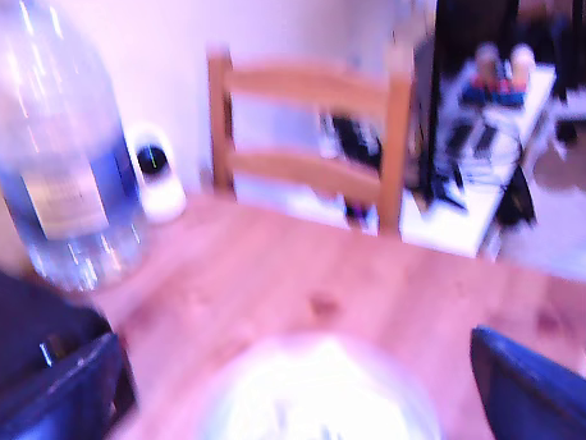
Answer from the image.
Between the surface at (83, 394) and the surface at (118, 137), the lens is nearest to the surface at (83, 394).
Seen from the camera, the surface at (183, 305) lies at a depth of 67 cm.
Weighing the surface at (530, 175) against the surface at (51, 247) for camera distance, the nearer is the surface at (51, 247).
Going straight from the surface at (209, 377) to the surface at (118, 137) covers 29 cm.
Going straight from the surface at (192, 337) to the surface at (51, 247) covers 20 cm.
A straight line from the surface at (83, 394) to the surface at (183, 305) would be 57 cm long.
